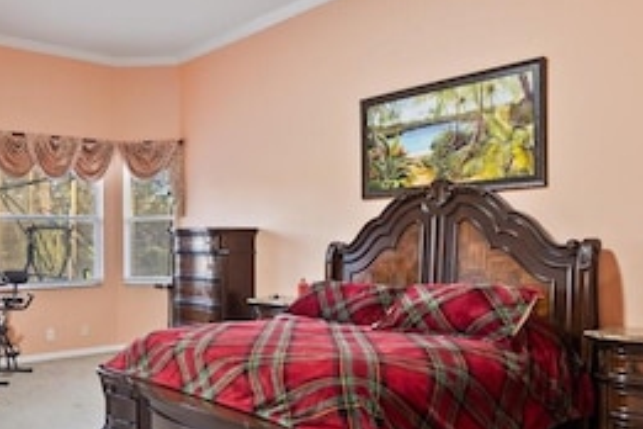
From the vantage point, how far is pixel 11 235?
582 cm

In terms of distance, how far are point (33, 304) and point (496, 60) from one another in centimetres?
448

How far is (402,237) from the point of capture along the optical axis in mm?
4538

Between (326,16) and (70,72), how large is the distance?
2688mm

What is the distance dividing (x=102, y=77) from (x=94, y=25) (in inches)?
36.9

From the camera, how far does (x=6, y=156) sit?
18.3 ft

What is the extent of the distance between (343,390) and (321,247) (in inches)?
110

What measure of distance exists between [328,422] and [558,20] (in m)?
2.78

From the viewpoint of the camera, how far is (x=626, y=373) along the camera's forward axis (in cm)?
334

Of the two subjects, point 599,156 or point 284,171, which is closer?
point 599,156

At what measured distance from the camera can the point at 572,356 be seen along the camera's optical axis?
12.0ft

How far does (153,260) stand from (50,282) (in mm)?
1078

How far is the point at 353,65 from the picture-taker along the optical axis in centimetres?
507

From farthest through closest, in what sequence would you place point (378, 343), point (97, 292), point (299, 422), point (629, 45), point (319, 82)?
point (97, 292)
point (319, 82)
point (629, 45)
point (378, 343)
point (299, 422)

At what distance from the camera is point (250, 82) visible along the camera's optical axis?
589cm

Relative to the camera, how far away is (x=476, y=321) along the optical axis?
11.8 feet

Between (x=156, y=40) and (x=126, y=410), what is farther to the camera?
(x=156, y=40)

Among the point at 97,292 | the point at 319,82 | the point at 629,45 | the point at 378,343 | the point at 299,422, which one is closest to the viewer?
the point at 299,422

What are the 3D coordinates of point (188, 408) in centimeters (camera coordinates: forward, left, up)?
(289, 62, -88)

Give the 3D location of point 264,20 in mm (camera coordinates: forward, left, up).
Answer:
(5736, 546, 1685)

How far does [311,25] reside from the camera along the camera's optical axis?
17.7 feet

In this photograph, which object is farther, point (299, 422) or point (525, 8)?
point (525, 8)

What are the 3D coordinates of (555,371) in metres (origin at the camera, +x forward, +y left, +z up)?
(3.41, -1.09, -0.77)
